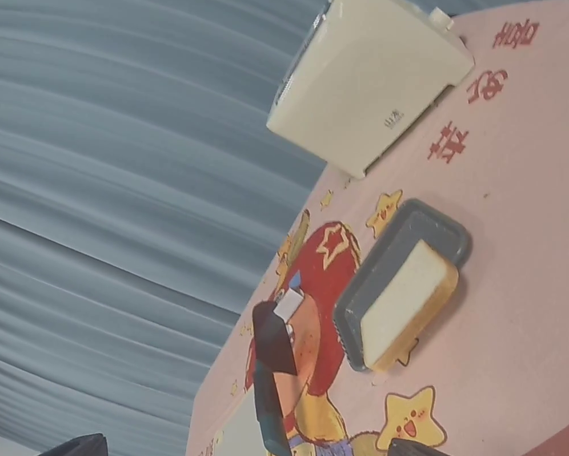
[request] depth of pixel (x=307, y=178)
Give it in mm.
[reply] about 1101 millimeters
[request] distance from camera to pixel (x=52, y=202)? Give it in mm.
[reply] about 1033 millimeters
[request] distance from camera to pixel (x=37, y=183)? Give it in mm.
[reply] about 975 millimeters
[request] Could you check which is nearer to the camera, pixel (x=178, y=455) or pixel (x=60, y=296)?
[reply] pixel (x=60, y=296)
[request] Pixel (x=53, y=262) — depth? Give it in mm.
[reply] about 1118 millimeters
